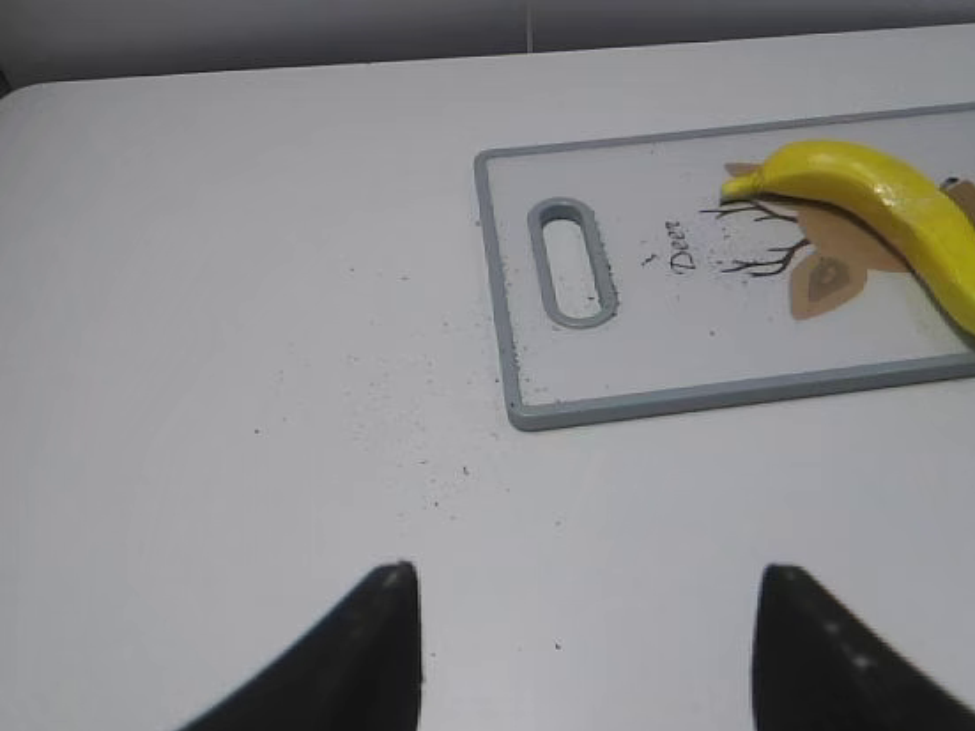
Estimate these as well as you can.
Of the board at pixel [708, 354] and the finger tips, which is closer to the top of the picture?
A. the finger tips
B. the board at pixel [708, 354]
B
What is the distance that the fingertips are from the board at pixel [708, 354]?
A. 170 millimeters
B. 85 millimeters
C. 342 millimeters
C
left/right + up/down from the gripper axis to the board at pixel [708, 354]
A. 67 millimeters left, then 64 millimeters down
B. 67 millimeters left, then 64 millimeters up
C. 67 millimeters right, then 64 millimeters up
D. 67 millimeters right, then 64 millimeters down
D
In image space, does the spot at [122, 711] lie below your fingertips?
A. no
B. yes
B
